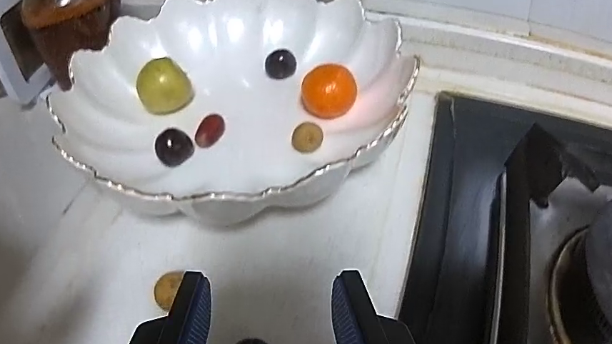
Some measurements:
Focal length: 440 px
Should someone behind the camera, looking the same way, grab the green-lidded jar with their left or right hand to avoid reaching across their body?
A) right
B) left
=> B
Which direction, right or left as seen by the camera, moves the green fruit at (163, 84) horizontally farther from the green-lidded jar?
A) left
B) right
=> B
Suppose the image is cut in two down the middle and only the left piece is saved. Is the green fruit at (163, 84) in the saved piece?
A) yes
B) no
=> A
